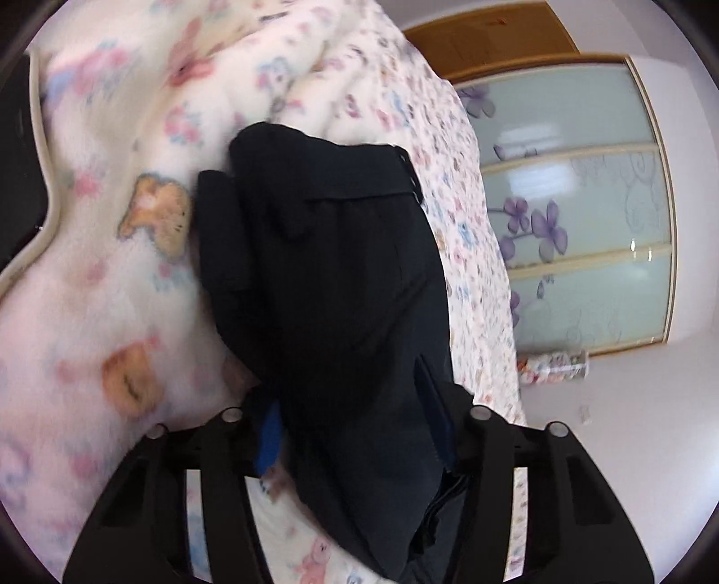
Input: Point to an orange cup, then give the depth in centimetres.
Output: There isn't an orange cup in this view.
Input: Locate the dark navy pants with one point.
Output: (333, 288)
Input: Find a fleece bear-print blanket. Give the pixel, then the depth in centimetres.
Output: (126, 270), 6 cm
